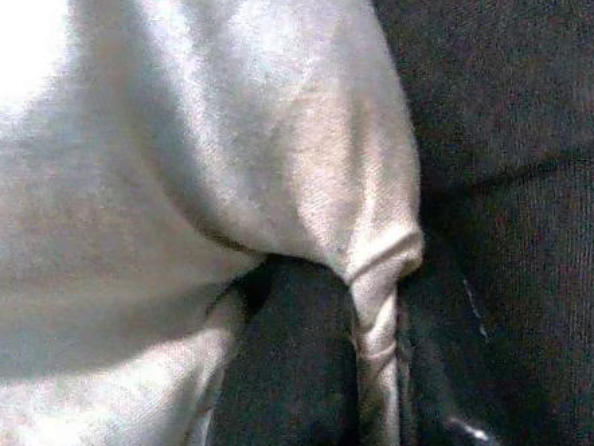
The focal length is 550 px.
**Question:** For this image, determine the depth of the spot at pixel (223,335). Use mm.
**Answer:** 78

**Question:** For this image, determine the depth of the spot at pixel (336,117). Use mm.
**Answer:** 69

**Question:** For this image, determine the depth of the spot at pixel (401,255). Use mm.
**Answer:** 71

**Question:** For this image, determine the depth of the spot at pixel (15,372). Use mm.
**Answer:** 71

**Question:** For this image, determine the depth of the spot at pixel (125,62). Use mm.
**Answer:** 64

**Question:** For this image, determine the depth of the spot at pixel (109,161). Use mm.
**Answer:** 64

